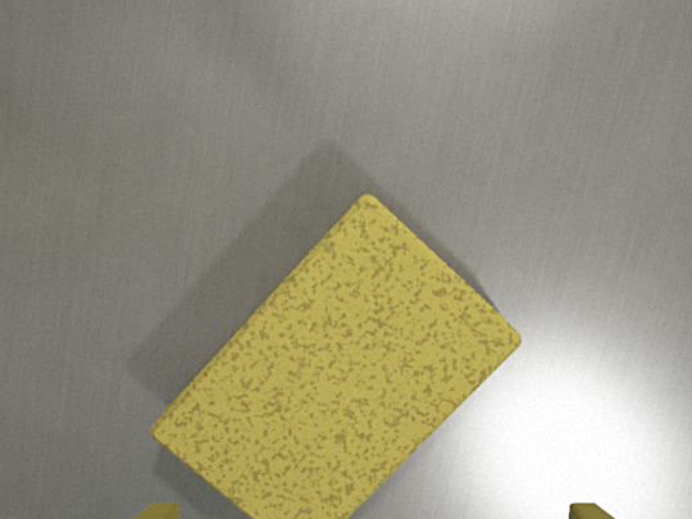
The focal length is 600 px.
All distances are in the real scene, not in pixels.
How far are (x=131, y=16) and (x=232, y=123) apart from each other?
0.051 metres

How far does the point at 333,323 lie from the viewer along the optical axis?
0.667ft

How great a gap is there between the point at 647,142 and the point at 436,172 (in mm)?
78

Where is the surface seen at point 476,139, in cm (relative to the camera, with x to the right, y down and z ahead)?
(4.8, -4.4, 22.2)

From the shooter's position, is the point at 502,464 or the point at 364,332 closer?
the point at 364,332

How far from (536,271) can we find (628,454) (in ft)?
0.279

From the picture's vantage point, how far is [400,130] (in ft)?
0.729

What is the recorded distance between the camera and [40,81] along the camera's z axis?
0.223m

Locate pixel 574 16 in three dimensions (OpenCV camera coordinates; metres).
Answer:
(0.081, -0.086, 0.215)

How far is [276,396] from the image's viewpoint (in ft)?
0.680

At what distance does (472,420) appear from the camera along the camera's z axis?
9.35 inches

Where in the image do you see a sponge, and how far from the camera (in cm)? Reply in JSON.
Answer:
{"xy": [336, 378], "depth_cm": 20.6}

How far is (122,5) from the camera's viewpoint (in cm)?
21.9

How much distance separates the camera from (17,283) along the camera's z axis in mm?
233

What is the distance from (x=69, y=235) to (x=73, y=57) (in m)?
0.064

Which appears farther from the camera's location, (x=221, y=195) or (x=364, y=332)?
(x=221, y=195)

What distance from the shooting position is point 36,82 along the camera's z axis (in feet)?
0.731
